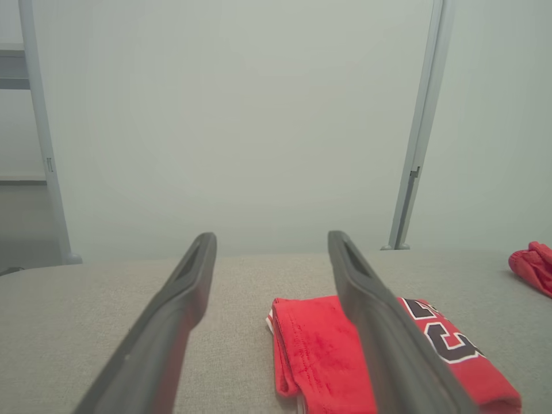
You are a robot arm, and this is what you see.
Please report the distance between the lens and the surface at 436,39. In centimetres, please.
Around 77.0 cm.
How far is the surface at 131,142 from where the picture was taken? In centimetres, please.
Around 70.3 cm.
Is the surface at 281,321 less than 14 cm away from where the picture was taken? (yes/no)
No.
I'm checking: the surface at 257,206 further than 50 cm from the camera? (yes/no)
Yes.
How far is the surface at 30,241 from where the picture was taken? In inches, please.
Around 57.6 in.
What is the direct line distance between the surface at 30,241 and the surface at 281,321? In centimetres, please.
Around 177.2 cm.
